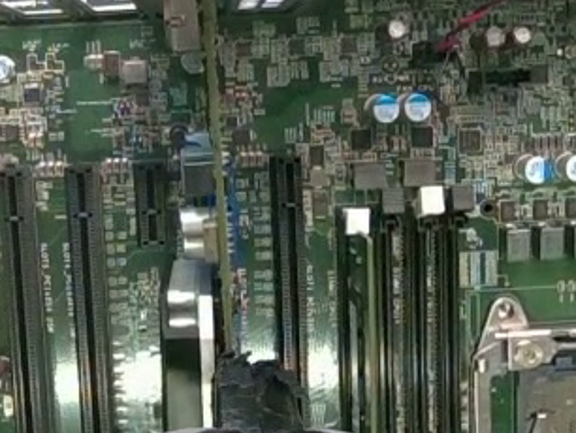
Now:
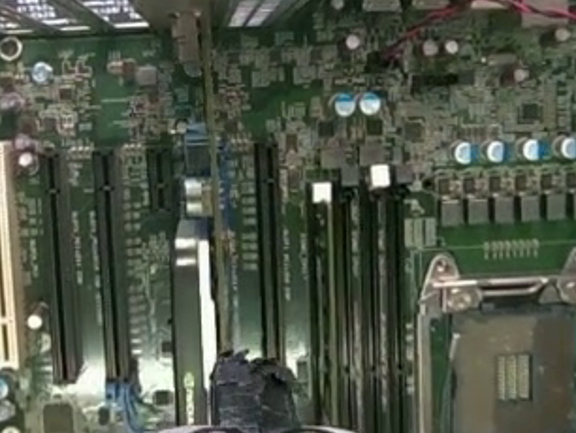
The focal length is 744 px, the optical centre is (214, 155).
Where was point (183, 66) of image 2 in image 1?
[180, 59]
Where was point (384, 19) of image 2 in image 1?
[436, 0]
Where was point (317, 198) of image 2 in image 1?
[351, 229]
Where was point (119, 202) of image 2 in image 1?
[100, 231]
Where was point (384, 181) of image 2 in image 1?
[438, 207]
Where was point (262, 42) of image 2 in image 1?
[281, 29]
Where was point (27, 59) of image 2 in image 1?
out of view
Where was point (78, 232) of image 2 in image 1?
[48, 269]
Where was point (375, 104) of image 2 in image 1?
[425, 108]
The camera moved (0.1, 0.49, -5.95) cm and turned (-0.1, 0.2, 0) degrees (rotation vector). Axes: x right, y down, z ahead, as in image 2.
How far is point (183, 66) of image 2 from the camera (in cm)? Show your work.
In image 1: (180, 59)
Lens distortion: small
With the camera's turn undone = (180, 59) rotated by (0.1, -0.2, 0) degrees = (177, 58)
Disparity in y = 58 - 66 = -8 px, too small to triangulate
Estimated depth: about 28.4 cm
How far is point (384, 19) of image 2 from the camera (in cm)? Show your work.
In image 1: (436, 0)
Lens distortion: small
With the camera's turn undone = (436, 0) rotated by (0.1, -0.2, 0) degrees = (433, -1)
Disparity in x = 433 - 384 = 49 px
Pixels from centre = 433 - 214 = 219 px
Depth = (focal length * move right - pixels from centre * move ahead) / disparity = (744 * 0.1 - 219 * (-5.95)) / 49 = (74.4 - (-1303.05)) / 49 = 1377.45 / 49 = 28.1 cm
